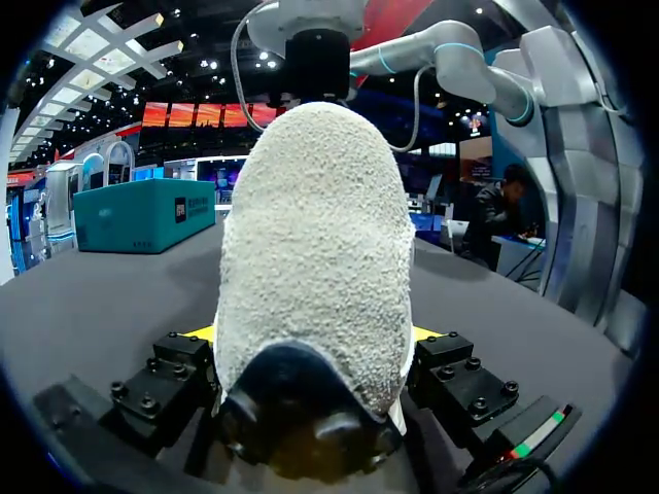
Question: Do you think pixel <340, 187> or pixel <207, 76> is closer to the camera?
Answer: pixel <340, 187>

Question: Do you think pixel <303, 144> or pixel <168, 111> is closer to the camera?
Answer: pixel <303, 144>

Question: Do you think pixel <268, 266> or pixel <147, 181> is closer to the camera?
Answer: pixel <268, 266>

